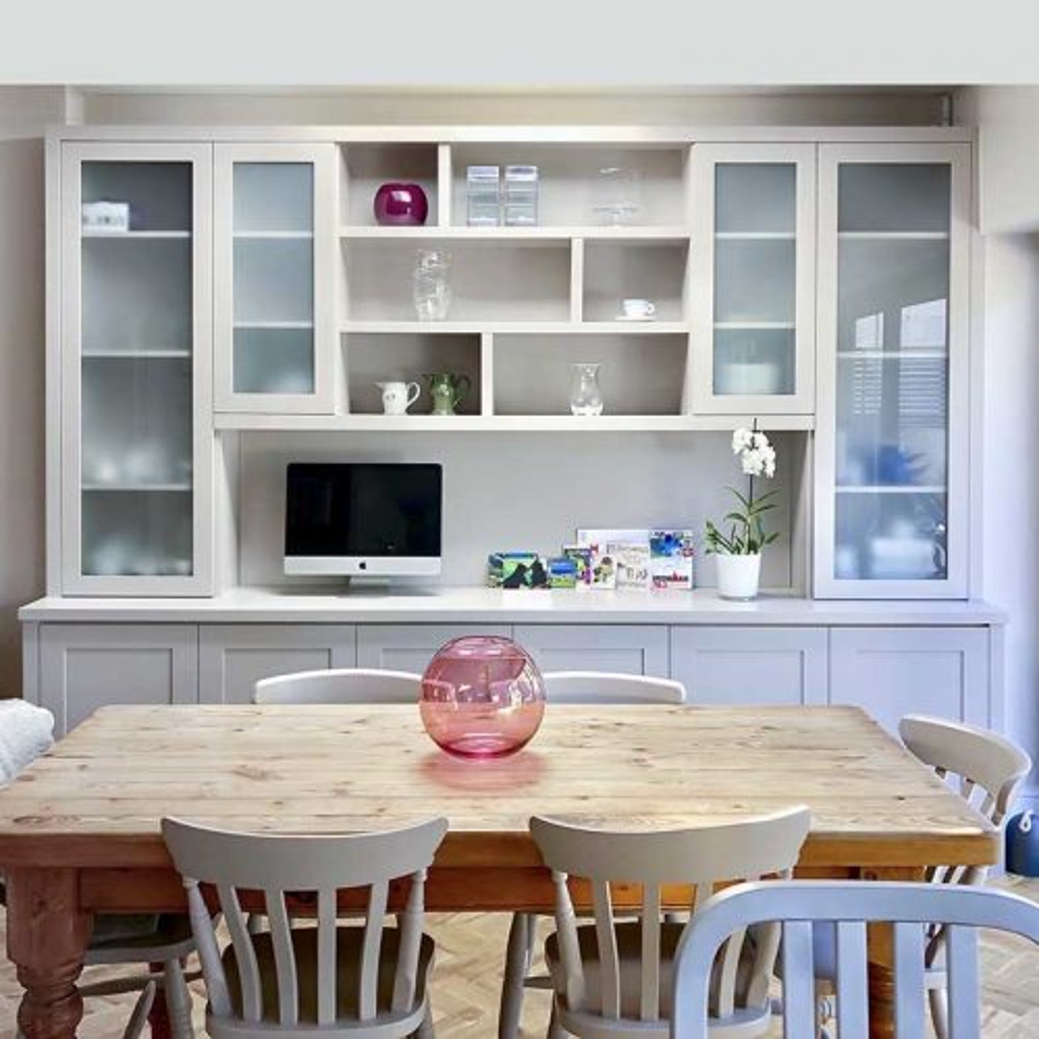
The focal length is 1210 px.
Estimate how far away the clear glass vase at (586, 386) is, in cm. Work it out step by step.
Edges: (586, 362), (586, 416)
Real size ≈ 17.6 cm
Size in the image = 416 - 362 = 54 px
Depth = focal length * real size / size in the image = 1210 * 17.6 / 54 = 394.4 cm
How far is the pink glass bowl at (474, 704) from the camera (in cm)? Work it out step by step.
Edges: (419, 696), (545, 696)
Real size ≈ 22.9 cm
Size in the image = 545 - 419 = 126 px
Depth = focal length * real size / size in the image = 1210 * 22.9 / 126 = 219.9 cm
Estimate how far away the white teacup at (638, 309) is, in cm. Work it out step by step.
Edges: (620, 310), (656, 310)
Real size ≈ 11.4 cm
Size in the image = 656 - 620 = 36 px
Depth = focal length * real size / size in the image = 1210 * 11.4 / 36 = 383.2 cm
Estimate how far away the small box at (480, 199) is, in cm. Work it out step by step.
Edges: (482, 165), (482, 227)
Real size ≈ 19.9 cm
Size in the image = 227 - 165 = 62 px
Depth = focal length * real size / size in the image = 1210 * 19.9 / 62 = 388.4 cm
